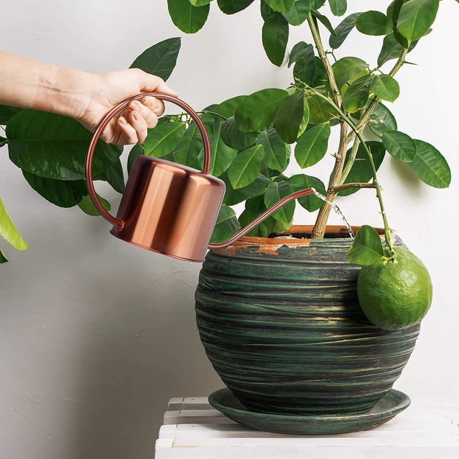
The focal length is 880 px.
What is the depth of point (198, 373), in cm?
151.3
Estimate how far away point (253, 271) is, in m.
1.065
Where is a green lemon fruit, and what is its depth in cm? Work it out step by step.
Position in the image: (395, 291)
Endpoints: (375, 324), (415, 255)
Size in pixels = √((415 - 375)² + (324 - 255)²) = 80 px
Real size ≈ 9.0 cm
Depth = focal length · real size / size in pixels = 880 · 9.0 / 80 = 99.0 cm
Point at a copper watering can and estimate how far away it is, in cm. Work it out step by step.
Position in the image: (170, 198)
Endpoints: (88, 149), (237, 238)
Size in pixels = √((237 - 88)² + (238 - 149)²) = 174 px
Real size ≈ 17.8 cm
Depth = focal length · real size / size in pixels = 880 · 17.8 / 174 = 90.0 cm
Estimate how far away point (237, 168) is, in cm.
114.8
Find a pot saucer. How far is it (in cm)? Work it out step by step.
Position in the image: (309, 421)
Endpoints: (208, 402), (403, 409)
Size in pixels = √((403 - 208)² + (409 - 402)²) = 195 px
Real size ≈ 23.6 cm
Depth = focal length · real size / size in pixels = 880 · 23.6 / 195 = 106.5 cm
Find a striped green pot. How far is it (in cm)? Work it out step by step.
Position in the image: (296, 327)
Endpoints: (206, 261), (386, 392)
Size in pixels = √((386 - 206)² + (392 - 261)²) = 223 px
Real size ≈ 26.7 cm
Depth = focal length · real size / size in pixels = 880 · 26.7 / 223 = 105.4 cm
